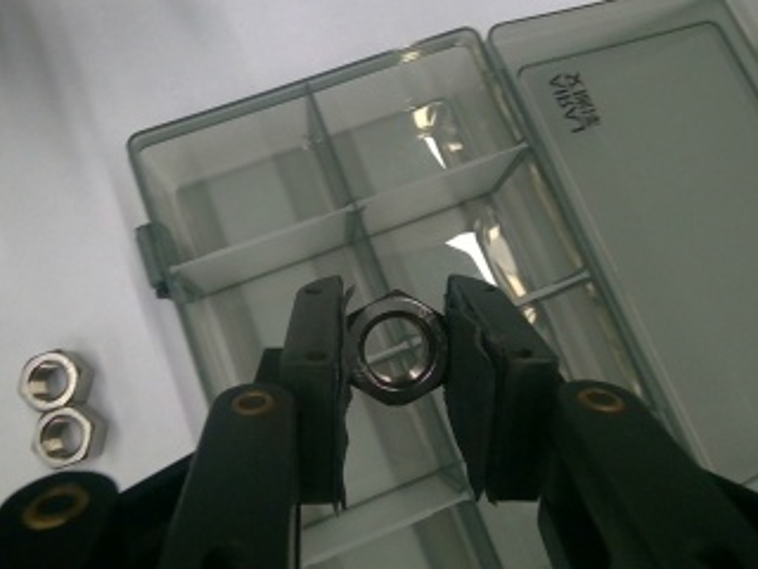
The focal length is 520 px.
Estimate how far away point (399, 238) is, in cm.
21.1
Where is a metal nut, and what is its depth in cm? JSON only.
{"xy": [55, 378], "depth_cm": 19.6}
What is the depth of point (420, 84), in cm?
20.5
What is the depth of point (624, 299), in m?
0.207
